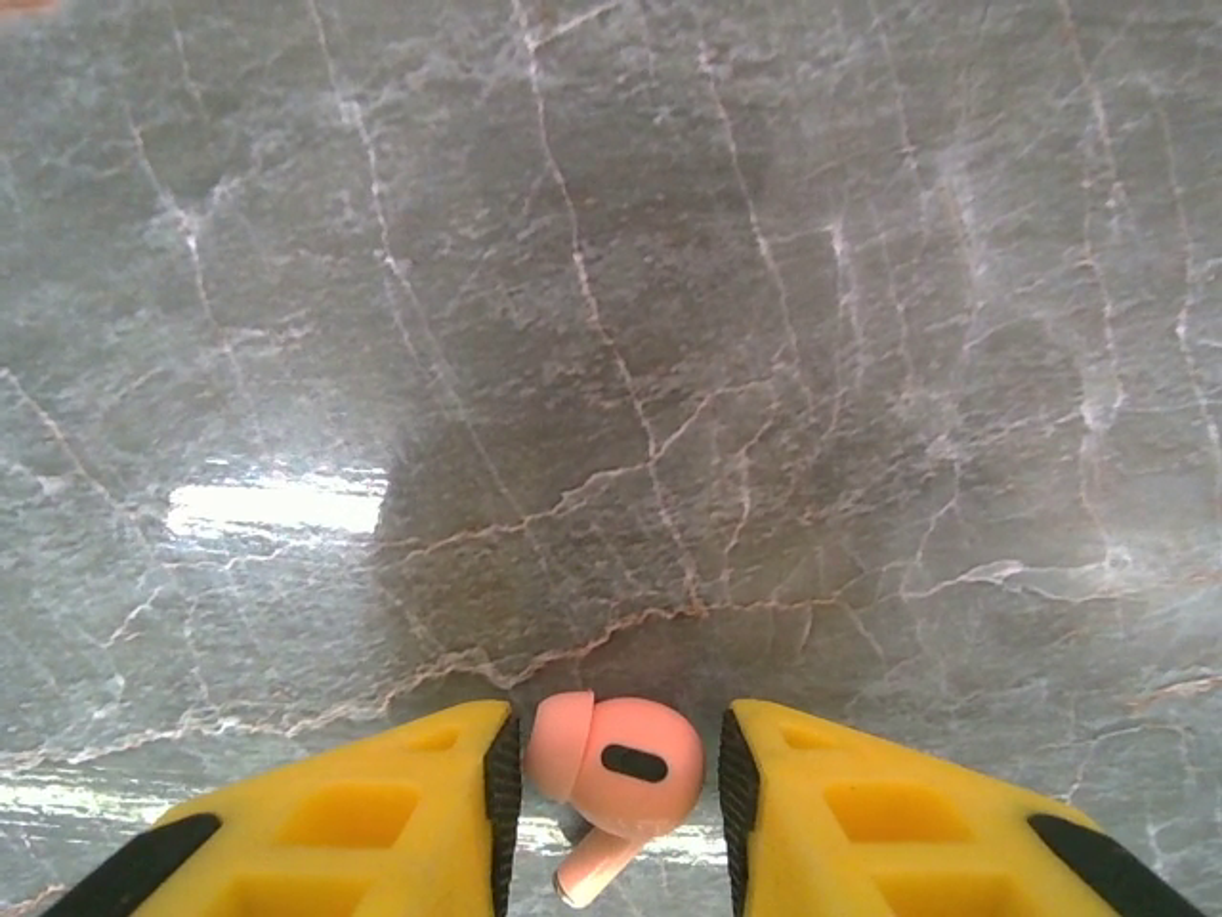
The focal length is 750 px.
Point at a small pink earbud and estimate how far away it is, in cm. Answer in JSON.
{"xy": [621, 759], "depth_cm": 8.6}
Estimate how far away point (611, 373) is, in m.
0.082
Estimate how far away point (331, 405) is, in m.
0.083
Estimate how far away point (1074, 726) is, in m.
0.096
